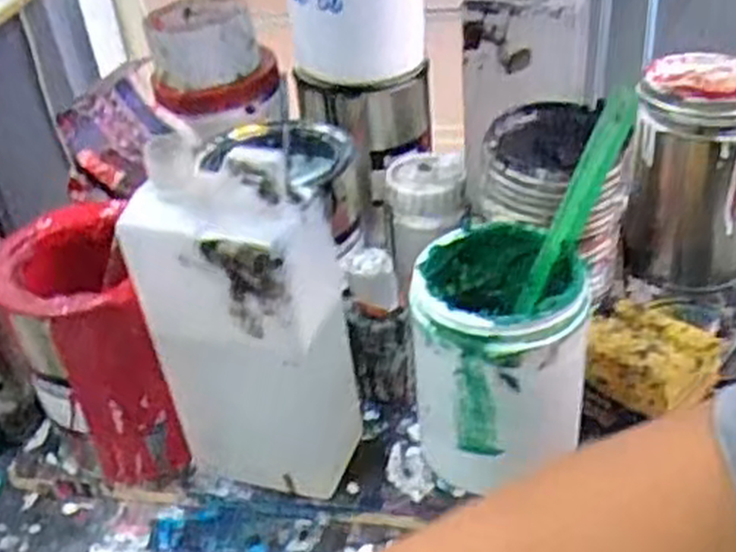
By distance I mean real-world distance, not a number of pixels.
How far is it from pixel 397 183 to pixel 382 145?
3.44 inches

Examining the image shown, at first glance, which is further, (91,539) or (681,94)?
(681,94)

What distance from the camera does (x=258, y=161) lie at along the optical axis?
428mm

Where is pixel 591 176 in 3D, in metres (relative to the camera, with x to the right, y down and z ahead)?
(0.120, -0.053, 0.461)

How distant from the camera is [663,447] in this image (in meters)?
0.314

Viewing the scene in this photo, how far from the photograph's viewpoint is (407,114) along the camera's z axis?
0.713 metres

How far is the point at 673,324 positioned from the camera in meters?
0.577

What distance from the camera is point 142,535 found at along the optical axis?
1.813 feet

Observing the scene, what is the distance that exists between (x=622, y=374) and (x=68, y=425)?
13.62 inches

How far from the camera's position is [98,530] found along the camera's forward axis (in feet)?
1.842

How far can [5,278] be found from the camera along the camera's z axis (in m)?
0.517

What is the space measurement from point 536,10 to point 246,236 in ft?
1.148

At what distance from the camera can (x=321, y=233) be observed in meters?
0.459

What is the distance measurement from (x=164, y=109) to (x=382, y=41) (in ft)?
0.623

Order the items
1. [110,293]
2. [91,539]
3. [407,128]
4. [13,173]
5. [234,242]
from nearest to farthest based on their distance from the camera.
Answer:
[234,242] → [110,293] → [91,539] → [407,128] → [13,173]

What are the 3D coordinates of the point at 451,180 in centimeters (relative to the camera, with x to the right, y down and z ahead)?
(6.3, -7.1, 64.9)

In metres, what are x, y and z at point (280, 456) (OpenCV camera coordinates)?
(-0.052, 0.109, 0.529)

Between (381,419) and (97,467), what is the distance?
0.186 meters

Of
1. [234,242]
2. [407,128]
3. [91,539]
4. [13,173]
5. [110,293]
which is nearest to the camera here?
[234,242]

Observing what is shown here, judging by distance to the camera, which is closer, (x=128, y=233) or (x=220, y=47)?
(x=128, y=233)

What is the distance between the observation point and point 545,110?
650mm

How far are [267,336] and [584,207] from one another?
0.601 ft

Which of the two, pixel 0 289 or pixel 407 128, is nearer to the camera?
pixel 0 289
